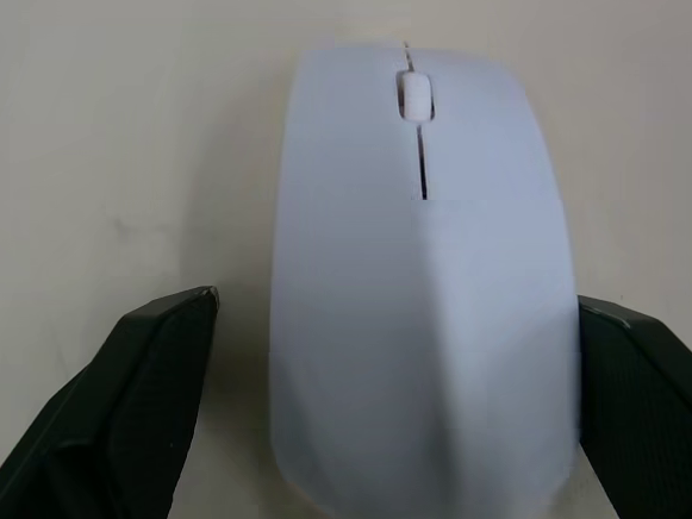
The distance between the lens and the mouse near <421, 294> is three inches.
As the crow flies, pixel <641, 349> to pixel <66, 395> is three inches.
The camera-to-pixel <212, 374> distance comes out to four inches.
